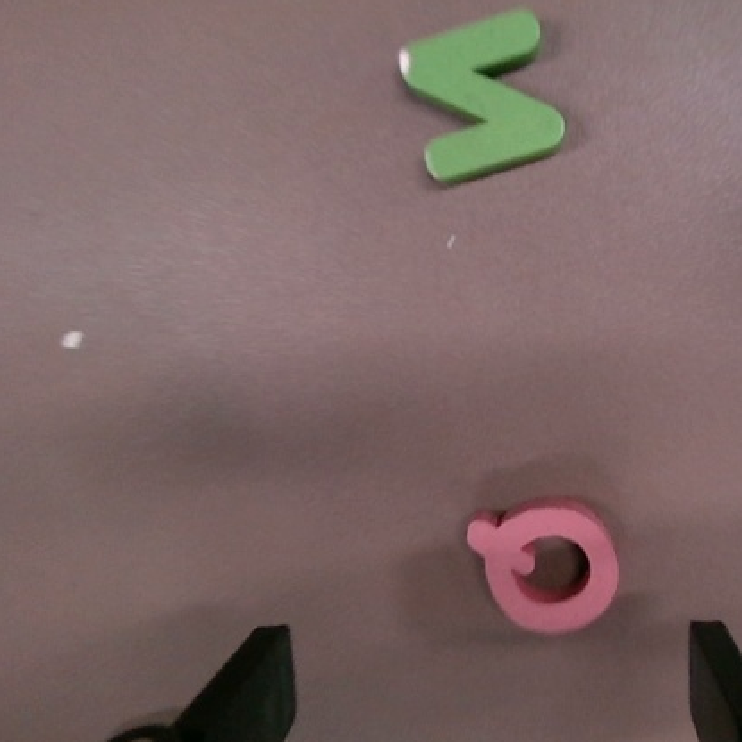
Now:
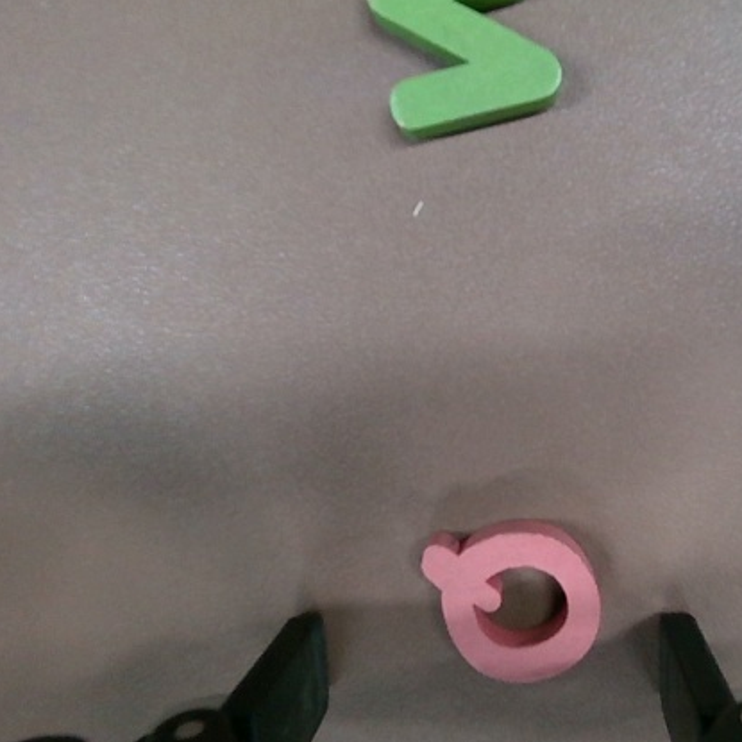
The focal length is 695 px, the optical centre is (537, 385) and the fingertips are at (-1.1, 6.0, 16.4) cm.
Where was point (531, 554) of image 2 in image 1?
[557, 525]
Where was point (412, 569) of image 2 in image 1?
[459, 541]
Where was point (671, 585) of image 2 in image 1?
[679, 549]
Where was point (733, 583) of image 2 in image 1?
[732, 546]
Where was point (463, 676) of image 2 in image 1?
[505, 628]
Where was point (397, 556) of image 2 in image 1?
[446, 531]
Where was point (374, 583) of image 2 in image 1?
[428, 553]
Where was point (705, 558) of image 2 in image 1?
[707, 525]
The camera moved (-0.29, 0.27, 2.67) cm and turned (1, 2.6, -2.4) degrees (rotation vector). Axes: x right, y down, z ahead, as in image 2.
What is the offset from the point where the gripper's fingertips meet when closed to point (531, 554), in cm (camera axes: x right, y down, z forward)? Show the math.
Match in image 1: (557, 525)
Lens distortion: small
With the camera's turn undone = (557, 525) rotated by (-1, -2.6, 2.4) degrees = (519, 538)
Shift in y = 538 - 554 = -16 px
Pixels from centre = 538 - 385 = 153 px
Depth = (focal length * move down - pixels from centre * move ahead) / shift = (695 * 0.27 - 153 * 2.67) / (-16) = (187.65 - 408.51) / (-16) = -220.86 / (-16) = 13.8 cm
Right of the camera = (x - centre x) * depth / focal length = (531 - 537) * 13.8 / 695 = -0.1 cm
Down from the camera = (y - centre y) * depth / focal length = (554 - 385) * 13.8 / 695 = 3.4 cm
From the fingertips = (right, down, depth) - fingertips = (-0.1, 3.4, 13.8) - (-1.1, 6.0, 16.4) = (1.0, -2.6, -2.6) cm
Between the fingers? no
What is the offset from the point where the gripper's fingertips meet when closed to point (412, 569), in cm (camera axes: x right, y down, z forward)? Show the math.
Match in image 1: (459, 541)
Lens distortion: small
With the camera's turn undone = (459, 541) rotated by (-1, -2.6, 2.4) degrees = (420, 551)
Shift in y = 551 - 569 = -18 px
Pixels from centre = 551 - 385 = 166 px
Depth = (focal length * move down - pixels from centre * move ahead) / shift = (695 * 0.27 - 166 * 2.67) / (-18) = (187.65 - 443.22) / (-18) = -255.57 / (-18) = 14.2 cm
Right of the camera = (x - centre x) * depth / focal length = (412 - 537) * 14.2 / 695 = -2.6 cm
Down from the camera = (y - centre y) * depth / focal length = (569 - 385) * 14.2 / 695 = 3.8 cm
From the fingertips = (right, down, depth) - fingertips = (-2.6, 3.8, 14.2) - (-1.1, 6.0, 16.4) = (-1.5, -2.2, -2.2) cm
Between the fingers? no
